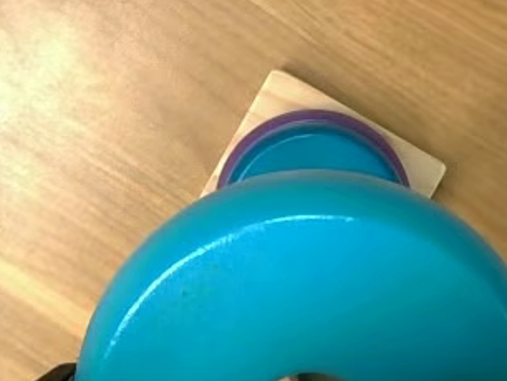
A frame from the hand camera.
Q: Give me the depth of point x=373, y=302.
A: 7.6 cm
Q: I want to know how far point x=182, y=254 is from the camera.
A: 7.7 cm
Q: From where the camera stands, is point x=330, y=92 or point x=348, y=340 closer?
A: point x=348, y=340
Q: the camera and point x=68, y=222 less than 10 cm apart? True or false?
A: false
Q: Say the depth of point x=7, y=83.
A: 28.6 cm
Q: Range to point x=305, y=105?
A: 26.0 cm
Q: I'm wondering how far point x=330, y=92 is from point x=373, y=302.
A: 21.1 cm
